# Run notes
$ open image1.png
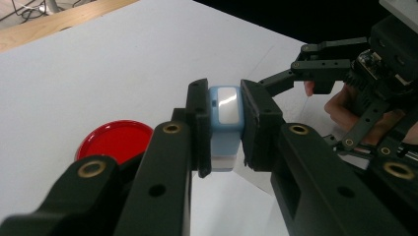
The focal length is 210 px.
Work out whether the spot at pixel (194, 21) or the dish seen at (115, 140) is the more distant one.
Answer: The spot at pixel (194, 21)
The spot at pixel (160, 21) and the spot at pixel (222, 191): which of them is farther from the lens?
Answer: The spot at pixel (160, 21)
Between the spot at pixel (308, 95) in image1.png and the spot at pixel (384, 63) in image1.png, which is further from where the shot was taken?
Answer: The spot at pixel (308, 95) in image1.png
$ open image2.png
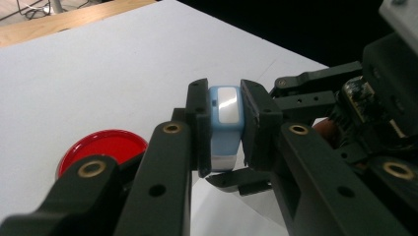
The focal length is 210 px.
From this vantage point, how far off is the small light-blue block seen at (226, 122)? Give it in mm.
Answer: 101 millimetres
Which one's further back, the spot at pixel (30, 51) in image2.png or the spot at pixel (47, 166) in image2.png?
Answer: The spot at pixel (30, 51) in image2.png
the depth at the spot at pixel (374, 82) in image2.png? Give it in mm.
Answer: 107 millimetres
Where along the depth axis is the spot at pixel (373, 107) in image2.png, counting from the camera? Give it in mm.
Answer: 118 millimetres
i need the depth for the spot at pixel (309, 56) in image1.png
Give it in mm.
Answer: 206 millimetres
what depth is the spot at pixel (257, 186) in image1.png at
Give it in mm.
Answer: 213 millimetres
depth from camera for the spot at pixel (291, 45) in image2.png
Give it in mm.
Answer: 639 millimetres
